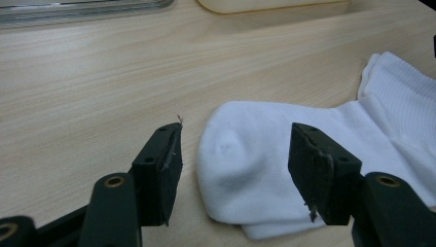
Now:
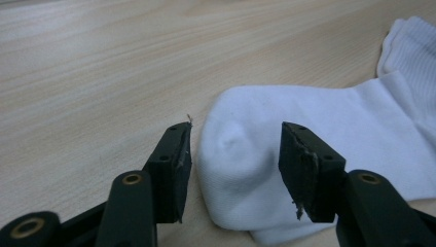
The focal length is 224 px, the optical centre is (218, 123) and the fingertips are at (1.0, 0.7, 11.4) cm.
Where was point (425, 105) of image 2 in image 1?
[399, 125]
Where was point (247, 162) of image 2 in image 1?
[240, 163]
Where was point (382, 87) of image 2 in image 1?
[360, 108]
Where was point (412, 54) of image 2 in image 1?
[388, 82]
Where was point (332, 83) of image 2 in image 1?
[318, 104]
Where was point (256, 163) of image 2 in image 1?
[249, 164]
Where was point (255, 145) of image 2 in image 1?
[248, 150]
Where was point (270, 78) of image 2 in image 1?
[263, 97]
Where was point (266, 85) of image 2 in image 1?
[260, 102]
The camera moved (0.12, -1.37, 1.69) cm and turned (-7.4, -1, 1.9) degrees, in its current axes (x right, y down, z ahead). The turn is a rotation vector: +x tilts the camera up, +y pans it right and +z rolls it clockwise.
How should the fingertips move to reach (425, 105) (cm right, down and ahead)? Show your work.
In image 1: (399, 125)
Lens distortion: small
Without the rotation = (399, 125) rotated by (7.4, 1, -1.9) degrees = (407, 90)
Parallax in x = 407 - 425 = -18 px
Pixels from centre = 407 - 218 = 189 px
Depth = (focal length * move right - pixels from centre * move ahead) / parallax = (224 * 0.12 - 189 * 1.69) / (-18) = (26.88 - 319.41) / (-18) = -292.53 / (-18) = 16.3 cm
Right of the camera = (x - centre x) * depth / focal length = (425 - 218) * 16.3 / 224 = 15.1 cm
Down from the camera = (y - centre y) * depth / focal length = (105 - 123) * 16.3 / 224 = -1.3 cm
Offset = (right, down, depth) - fingertips = (15.1, -1.3, 16.3) - (1.0, 0.7, 11.4) = (14.1, -2.0, 4.9) cm
If I closed now, would that point be between the fingertips? no
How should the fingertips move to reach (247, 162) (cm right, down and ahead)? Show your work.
In image 1: (240, 163)
Lens distortion: small
Without the rotation = (240, 163) rotated by (7.4, 1, -1.9) degrees = (244, 133)
Parallax in y = 133 - 162 = -29 px
Pixels from centre = 133 - 123 = 10 px
Depth = (focal length * move down - pixels from centre * move ahead) / parallax = (224 * (-1.37) - 10 * 1.69) / (-29) = (-306.88 - 16.9) / (-29) = -323.78 / (-29) = 11.2 cm
Right of the camera = (x - centre x) * depth / focal length = (247 - 218) * 11.2 / 224 = 1.4 cm
Down from the camera = (y - centre y) * depth / focal length = (162 - 123) * 11.2 / 224 = 1.9 cm
Offset = (right, down, depth) - fingertips = (1.4, 1.9, 11.2) - (1.0, 0.7, 11.4) = (0.4, 1.2, -0.2) cm
If I closed now, would that point be between the fingertips? maybe
